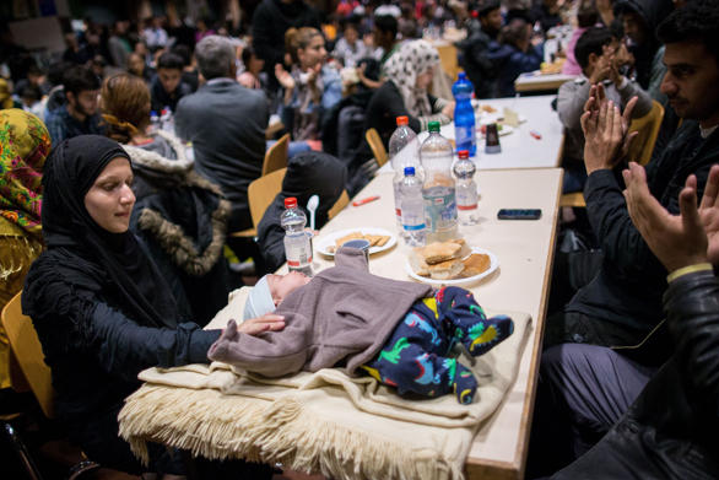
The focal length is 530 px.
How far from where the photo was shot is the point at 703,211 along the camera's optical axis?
4.11ft

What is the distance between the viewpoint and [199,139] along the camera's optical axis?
3379 mm

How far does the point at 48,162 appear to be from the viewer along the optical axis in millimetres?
1671

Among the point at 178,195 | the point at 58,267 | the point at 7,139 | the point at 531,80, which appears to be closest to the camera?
the point at 58,267

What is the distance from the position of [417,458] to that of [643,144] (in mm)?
2743

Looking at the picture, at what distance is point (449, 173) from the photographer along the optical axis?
226cm

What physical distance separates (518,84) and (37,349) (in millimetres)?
4658

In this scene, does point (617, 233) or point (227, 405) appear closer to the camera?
point (227, 405)

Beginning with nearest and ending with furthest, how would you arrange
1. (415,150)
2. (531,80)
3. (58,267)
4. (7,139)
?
(58,267) < (7,139) < (415,150) < (531,80)

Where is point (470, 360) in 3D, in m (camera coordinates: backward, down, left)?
(-1.18, 0.27, -0.24)

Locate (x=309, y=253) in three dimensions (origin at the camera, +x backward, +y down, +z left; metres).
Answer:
(-1.78, 0.05, 0.17)

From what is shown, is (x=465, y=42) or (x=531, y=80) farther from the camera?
(x=465, y=42)

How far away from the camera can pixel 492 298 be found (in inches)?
58.4

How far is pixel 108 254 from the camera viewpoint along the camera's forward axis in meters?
1.65

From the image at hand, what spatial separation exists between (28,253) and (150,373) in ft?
3.13

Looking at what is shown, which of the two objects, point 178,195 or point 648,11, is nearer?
point 178,195

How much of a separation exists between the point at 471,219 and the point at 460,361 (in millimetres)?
994

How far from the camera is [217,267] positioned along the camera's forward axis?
2.78m

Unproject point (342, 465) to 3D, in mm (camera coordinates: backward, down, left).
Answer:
(-1001, 428, 32)

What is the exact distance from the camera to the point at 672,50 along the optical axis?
1670 mm

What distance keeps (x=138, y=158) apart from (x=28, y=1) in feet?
38.2

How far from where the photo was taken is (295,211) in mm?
2045

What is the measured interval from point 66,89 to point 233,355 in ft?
10.7
